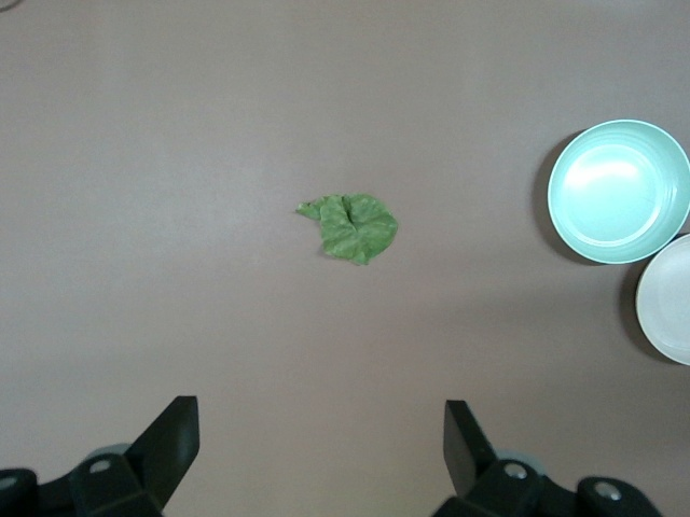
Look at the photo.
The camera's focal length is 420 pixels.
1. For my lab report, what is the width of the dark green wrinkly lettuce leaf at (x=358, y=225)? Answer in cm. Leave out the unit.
10.2
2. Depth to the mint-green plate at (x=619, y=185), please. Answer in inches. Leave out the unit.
23.4
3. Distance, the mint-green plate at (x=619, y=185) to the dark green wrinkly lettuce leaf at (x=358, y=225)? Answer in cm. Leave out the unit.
37.8
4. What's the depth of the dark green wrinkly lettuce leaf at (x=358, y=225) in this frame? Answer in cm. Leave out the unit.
60.6
